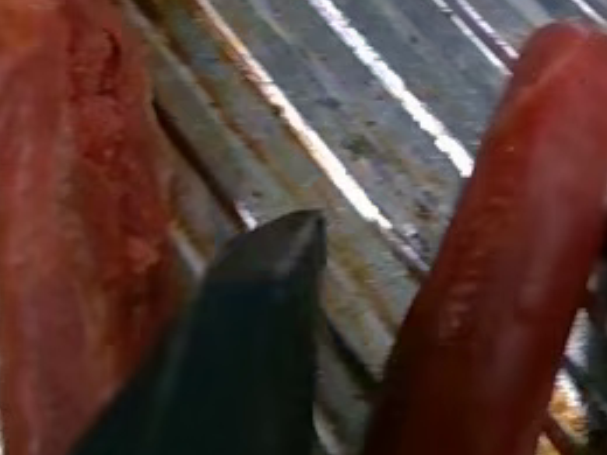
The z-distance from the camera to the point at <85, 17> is 109 mm.
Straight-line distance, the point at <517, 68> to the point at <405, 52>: 22 mm.
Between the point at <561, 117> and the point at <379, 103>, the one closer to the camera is the point at <561, 117>.
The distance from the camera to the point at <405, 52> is 116 mm.
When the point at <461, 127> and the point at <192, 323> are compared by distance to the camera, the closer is the point at <192, 323>.
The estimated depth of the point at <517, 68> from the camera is 97 mm.
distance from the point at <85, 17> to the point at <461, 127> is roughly 46 mm
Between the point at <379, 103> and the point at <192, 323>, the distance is 47 mm.
